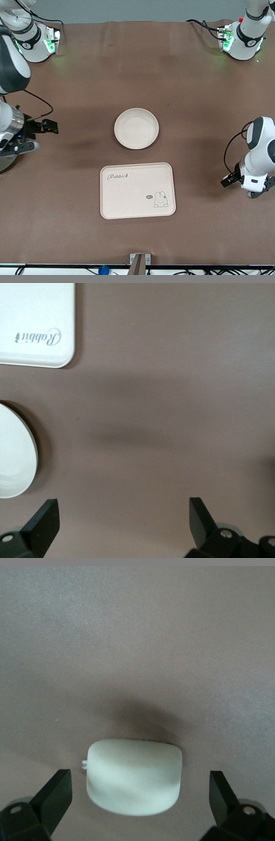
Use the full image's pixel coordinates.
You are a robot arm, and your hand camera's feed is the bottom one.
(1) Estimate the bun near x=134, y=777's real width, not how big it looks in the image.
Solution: 6.1cm.
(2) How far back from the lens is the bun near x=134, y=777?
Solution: 14.5cm.
